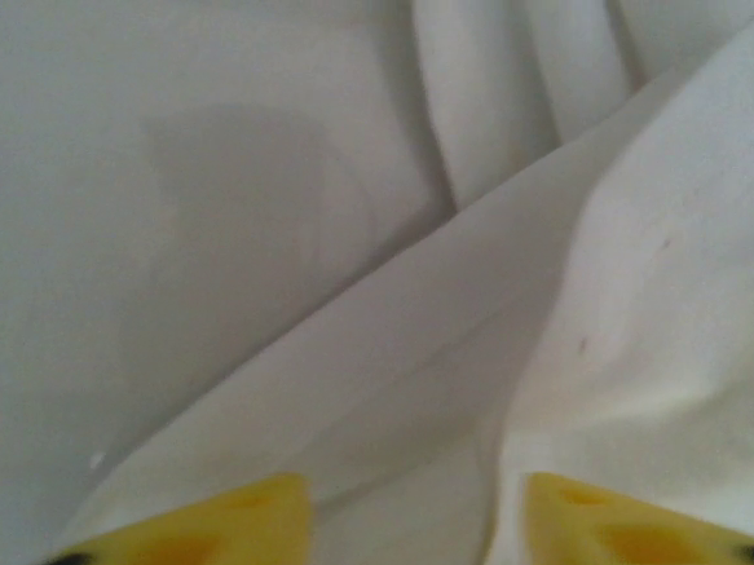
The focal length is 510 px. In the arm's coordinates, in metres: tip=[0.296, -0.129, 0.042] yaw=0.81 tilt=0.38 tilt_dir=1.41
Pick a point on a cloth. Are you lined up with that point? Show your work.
Cloth: pixel (419, 389)
Where the gripper would land: (393, 459)
Error right in the image ≈ 0.007 m
Error up in the image ≈ 0.015 m
Image right, in the arm's axes = (cos(yaw), sin(yaw)) = (cos(0.81), sin(0.81)) = (0.689, 0.724)
Image up, in the arm's axes = (-sin(yaw), cos(yaw)) = (-0.724, 0.689)
Move = error right × image right + error up × image up = 0.007 × (0.689, 0.724) + 0.015 × (-0.724, 0.689) = (-0.006, 0.015) m
New position = tip + move = (0.296, -0.129) + (-0.006, 0.015) = (0.290, -0.114) m
Distance to move = √((-0.006)² + 0.015²) = 0.016 m
Lined up (within 0.02 m)? 0.016 < 0.02, so yes
